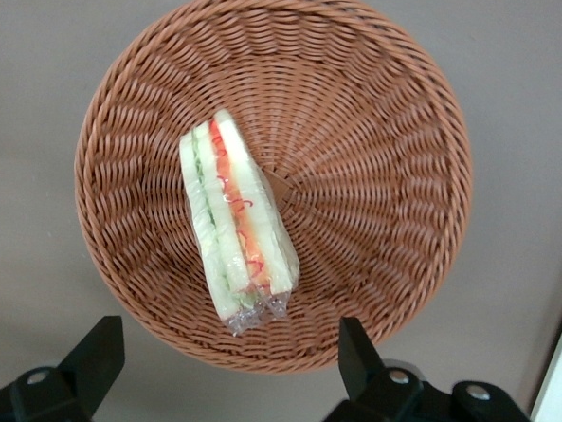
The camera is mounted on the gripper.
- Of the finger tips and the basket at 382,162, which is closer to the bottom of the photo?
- The finger tips
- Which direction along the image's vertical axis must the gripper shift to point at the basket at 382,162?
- Up
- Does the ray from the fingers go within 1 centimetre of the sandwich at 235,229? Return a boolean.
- False
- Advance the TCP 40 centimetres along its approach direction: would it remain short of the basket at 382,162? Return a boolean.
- False
